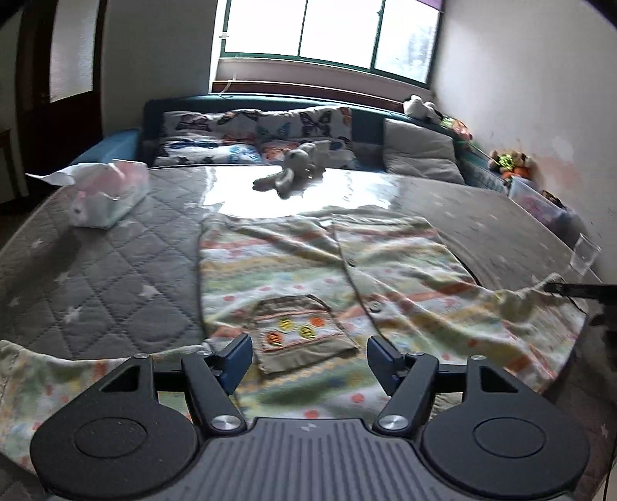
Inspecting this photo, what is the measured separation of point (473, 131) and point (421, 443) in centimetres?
268.0

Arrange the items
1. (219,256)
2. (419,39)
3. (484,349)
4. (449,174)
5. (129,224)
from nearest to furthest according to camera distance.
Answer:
(484,349)
(219,256)
(129,224)
(449,174)
(419,39)

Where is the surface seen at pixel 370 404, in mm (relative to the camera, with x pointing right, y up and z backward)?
(42, -94, -183)

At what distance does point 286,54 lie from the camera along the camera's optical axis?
2.00 meters

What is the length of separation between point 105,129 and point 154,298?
77.19 inches

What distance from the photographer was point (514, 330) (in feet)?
0.85

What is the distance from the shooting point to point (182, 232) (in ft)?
1.07

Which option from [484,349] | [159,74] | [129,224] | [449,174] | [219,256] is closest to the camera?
[484,349]

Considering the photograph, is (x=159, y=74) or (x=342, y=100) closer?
(x=159, y=74)

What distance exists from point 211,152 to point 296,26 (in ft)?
5.44

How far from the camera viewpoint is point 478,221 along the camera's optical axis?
502 millimetres

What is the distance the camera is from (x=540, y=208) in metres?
1.25

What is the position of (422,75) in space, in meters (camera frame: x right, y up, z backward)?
(1.176, 2.041, -2.306)

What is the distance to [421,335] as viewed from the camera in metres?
0.24

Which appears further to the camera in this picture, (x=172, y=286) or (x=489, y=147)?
(x=489, y=147)

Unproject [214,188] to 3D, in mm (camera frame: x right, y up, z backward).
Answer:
(-157, 135, -440)

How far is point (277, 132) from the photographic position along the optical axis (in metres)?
1.53

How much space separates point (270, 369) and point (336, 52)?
2804 mm

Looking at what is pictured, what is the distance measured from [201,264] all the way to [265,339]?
112mm

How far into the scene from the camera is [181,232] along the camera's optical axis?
1.073 ft

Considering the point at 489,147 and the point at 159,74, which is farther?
the point at 489,147

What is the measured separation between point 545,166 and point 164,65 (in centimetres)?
258.7

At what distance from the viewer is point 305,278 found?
291 mm
